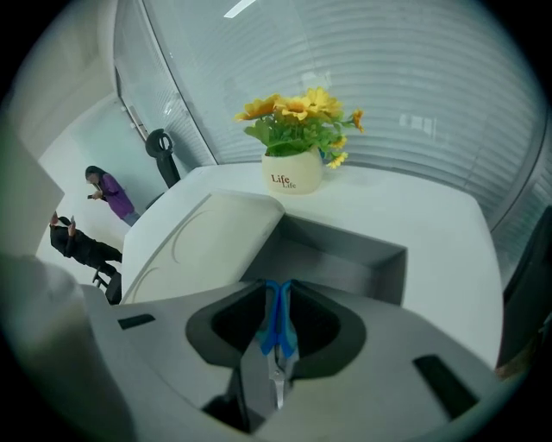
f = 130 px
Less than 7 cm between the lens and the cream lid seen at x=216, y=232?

no

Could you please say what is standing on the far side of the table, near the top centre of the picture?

A pot of yellow flowers

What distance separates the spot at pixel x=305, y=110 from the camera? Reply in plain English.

The estimated depth of the spot at pixel x=305, y=110 from the camera is 12.7 cm.

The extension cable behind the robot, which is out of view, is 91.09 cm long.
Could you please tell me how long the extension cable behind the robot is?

The extension cable behind the robot is 91.09 cm long.

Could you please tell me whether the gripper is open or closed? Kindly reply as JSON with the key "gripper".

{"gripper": "closed"}

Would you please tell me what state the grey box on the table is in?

Open, with its lid off

